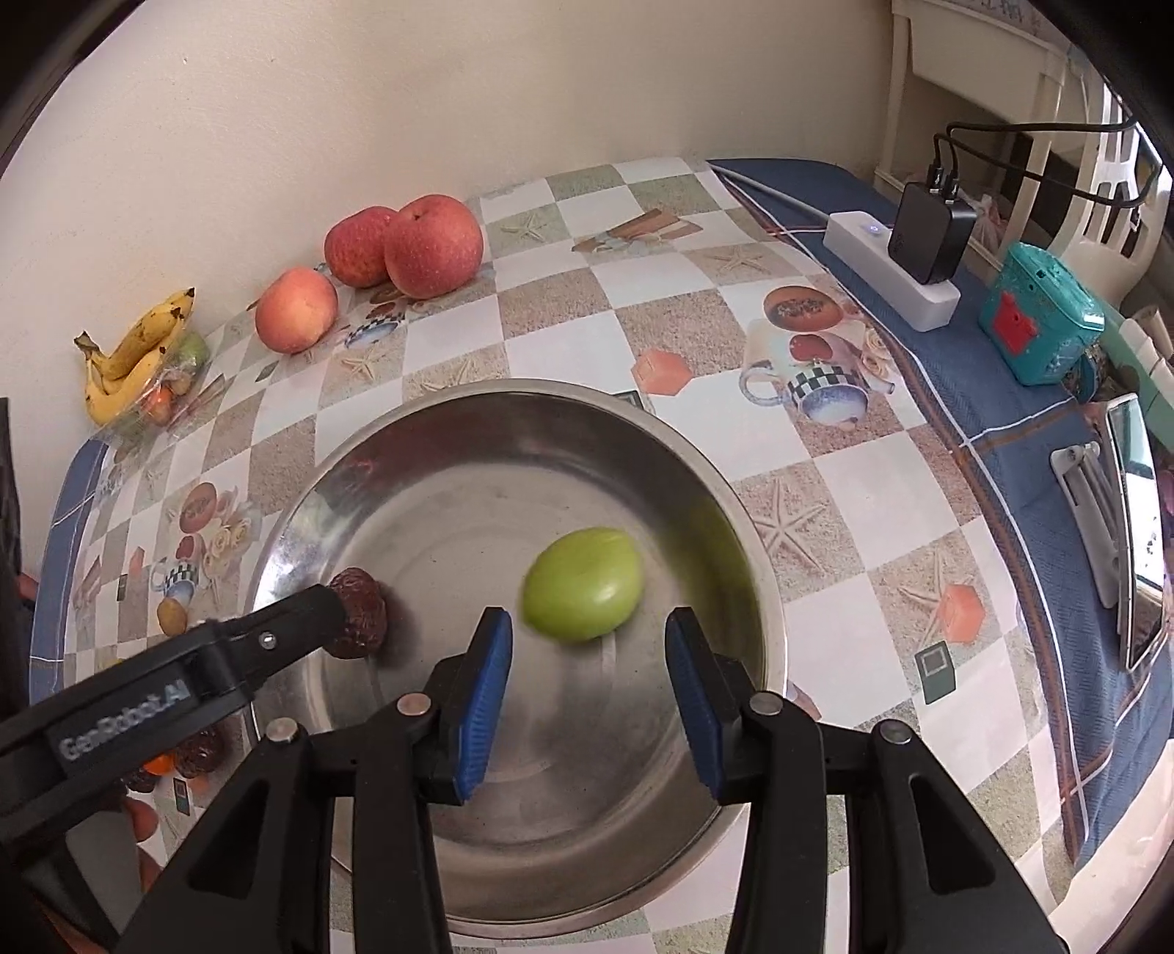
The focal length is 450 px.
**Someone facing the camera is told to glance toward the wrinkled brown date @ (360, 613). With 12 o'clock straight ahead, should they glance nearer 9 o'clock or 3 o'clock?**
3 o'clock

**If the wrinkled brown date @ (360, 613) were nudged slightly rightward in the image, would it get farther sideways from the power strip @ (891, 267)?**
no

**Which direction, right or left, should a viewer glance to move from the green fruit @ (582, 583) over to the power strip @ (891, 267) in this picture?**
right

